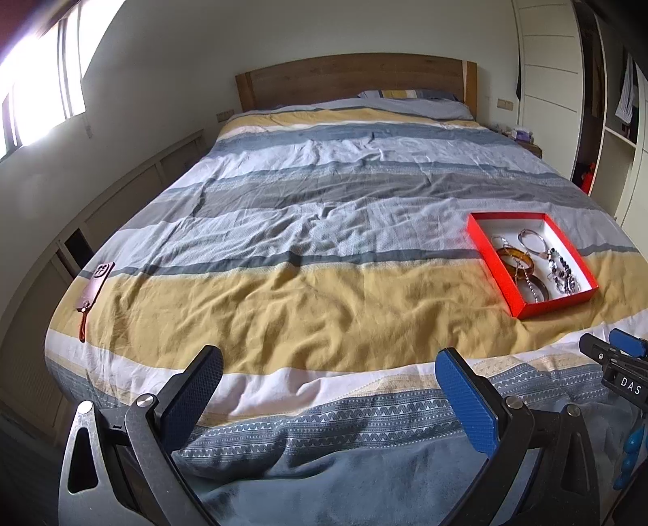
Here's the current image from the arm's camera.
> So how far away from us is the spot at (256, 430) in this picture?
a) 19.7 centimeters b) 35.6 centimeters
a) 19.7 centimeters
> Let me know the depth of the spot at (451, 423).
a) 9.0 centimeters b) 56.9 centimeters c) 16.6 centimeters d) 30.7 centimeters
c) 16.6 centimeters
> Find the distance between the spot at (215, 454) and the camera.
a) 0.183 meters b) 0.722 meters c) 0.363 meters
a) 0.183 meters
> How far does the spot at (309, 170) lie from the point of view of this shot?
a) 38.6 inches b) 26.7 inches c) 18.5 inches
b) 26.7 inches
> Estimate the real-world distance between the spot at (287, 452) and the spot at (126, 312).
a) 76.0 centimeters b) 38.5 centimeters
b) 38.5 centimeters
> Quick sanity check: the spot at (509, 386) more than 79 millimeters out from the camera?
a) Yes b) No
a) Yes
